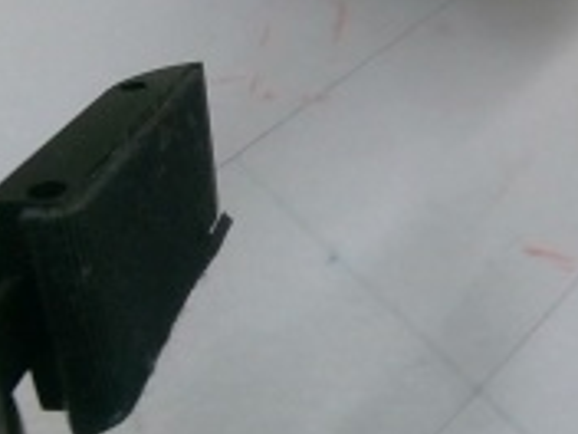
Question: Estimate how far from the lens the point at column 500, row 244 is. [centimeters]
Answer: 18.4 cm.

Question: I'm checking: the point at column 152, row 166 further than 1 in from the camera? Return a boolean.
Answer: True

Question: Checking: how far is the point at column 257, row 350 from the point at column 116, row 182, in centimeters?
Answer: 9.9 cm.

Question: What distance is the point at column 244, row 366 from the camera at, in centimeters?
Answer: 17.5 cm.

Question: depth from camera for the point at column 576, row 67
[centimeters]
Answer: 21.1 cm.

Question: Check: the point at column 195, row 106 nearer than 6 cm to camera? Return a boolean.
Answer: False

